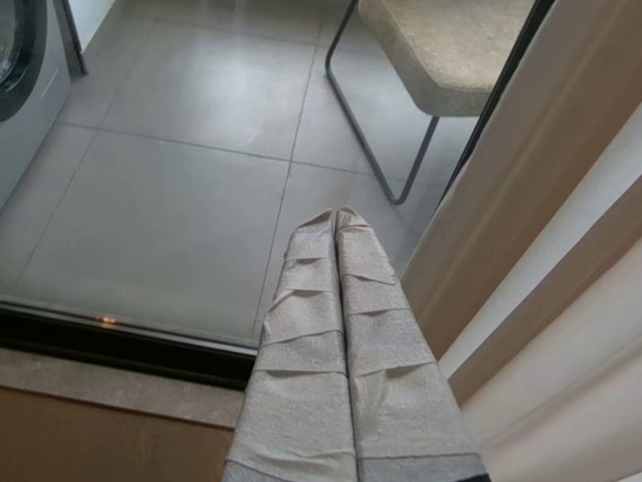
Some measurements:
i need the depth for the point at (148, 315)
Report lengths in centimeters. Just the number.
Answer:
118.7
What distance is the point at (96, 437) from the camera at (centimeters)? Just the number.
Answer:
109.2
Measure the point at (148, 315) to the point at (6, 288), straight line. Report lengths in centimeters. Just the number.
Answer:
36.0
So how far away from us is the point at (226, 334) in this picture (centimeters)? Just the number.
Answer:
116.3
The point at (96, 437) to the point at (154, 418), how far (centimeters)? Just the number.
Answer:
12.6
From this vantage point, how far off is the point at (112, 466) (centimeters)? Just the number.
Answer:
106.6
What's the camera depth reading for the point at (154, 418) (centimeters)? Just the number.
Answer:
112.9
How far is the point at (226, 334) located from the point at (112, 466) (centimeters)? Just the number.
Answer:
36.0
